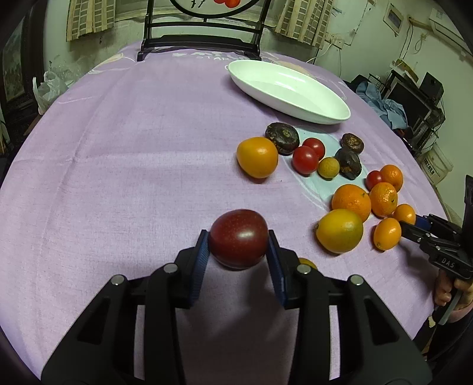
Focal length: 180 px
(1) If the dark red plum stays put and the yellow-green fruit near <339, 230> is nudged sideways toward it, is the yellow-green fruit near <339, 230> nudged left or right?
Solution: left
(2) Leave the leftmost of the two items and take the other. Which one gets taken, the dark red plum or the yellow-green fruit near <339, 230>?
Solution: the yellow-green fruit
